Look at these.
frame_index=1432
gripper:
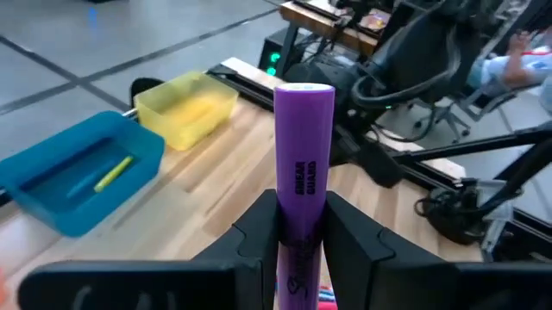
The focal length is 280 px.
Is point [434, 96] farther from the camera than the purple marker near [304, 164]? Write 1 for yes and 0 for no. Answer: 1
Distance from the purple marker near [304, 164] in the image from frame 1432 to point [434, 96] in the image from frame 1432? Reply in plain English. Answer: roughly 205 mm
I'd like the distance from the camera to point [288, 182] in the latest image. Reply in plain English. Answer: Close to 85 mm.
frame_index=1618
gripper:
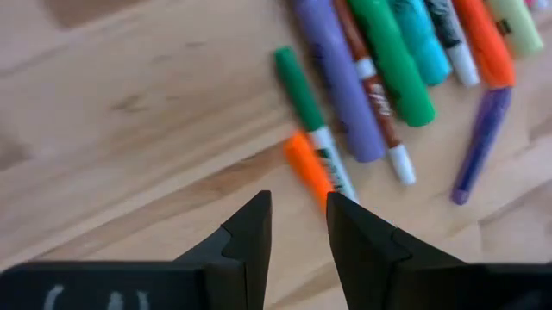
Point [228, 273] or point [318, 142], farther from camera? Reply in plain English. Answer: It would be point [318, 142].
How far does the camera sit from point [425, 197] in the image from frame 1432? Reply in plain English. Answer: 646 mm from the camera.
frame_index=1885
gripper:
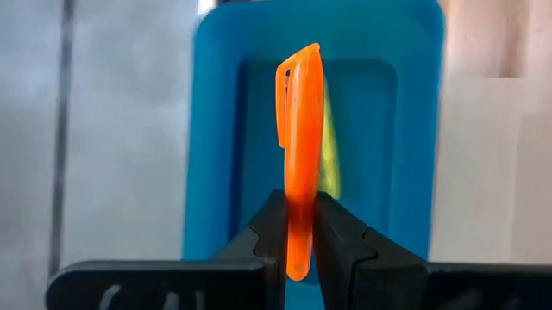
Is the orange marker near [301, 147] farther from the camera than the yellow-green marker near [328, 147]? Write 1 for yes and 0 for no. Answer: 0
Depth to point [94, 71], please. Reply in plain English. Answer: Looks like 270 mm.
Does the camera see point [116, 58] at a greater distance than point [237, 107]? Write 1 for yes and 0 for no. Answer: 1
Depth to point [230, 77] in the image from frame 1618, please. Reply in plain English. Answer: 151 mm from the camera.
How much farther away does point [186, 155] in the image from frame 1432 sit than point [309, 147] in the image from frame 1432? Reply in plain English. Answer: The gap is 468 mm.
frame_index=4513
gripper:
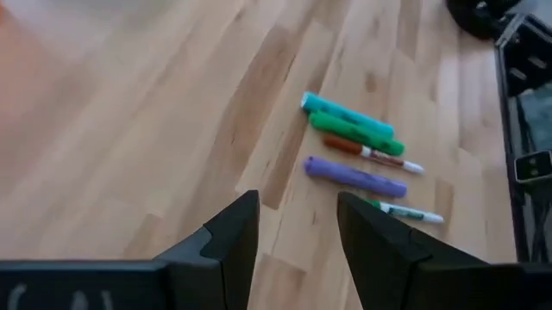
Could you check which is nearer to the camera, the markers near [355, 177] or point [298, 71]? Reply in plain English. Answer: The markers near [355, 177], I think.
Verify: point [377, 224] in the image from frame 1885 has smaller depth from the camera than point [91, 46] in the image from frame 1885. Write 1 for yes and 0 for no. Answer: 1
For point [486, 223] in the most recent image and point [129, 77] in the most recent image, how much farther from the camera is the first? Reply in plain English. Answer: 94 mm farther.
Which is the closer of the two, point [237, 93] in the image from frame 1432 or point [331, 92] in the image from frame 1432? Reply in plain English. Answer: It's point [331, 92] in the image from frame 1432.
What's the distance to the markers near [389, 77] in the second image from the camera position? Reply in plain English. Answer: Roughly 166 mm from the viewpoint.
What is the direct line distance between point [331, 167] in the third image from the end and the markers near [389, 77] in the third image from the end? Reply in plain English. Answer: Roughly 64 mm.
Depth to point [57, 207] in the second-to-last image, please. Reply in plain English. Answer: Roughly 279 mm from the viewpoint.
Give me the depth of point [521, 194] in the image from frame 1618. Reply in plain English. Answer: It's roughly 248 mm from the lens.
